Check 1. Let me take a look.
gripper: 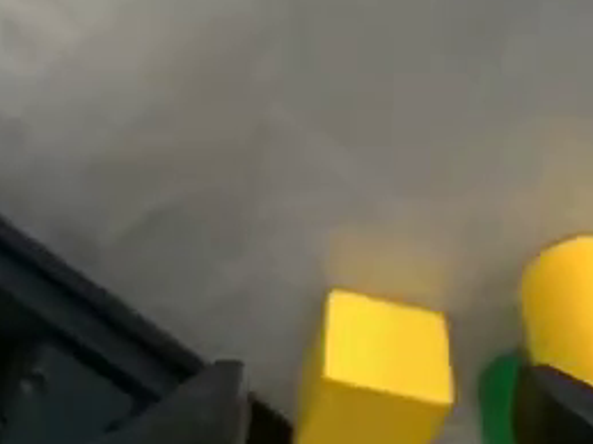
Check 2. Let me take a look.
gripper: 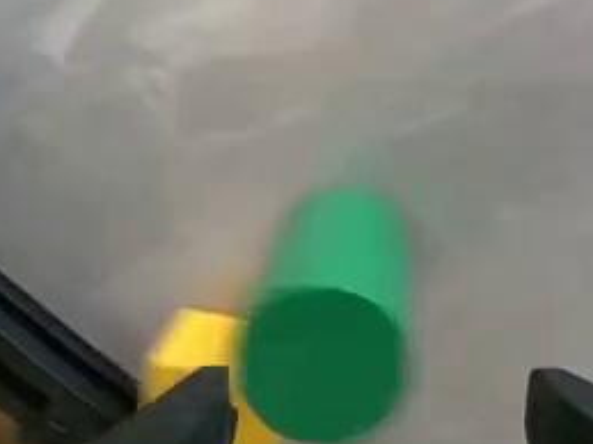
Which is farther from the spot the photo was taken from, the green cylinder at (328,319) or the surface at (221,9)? the surface at (221,9)
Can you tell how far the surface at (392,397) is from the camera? 125mm
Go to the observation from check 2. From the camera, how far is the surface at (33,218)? 189mm
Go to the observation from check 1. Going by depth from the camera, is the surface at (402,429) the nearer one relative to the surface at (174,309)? yep
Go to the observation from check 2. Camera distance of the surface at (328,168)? 177mm
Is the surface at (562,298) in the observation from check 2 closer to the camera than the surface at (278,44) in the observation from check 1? nope
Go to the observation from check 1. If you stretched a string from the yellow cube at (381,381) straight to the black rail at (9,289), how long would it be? 89mm
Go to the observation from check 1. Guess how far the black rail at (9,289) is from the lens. 173mm
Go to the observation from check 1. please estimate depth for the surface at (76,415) 163mm
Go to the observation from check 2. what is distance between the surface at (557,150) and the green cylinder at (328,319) 78mm
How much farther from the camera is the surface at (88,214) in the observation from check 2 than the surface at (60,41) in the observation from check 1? 32mm
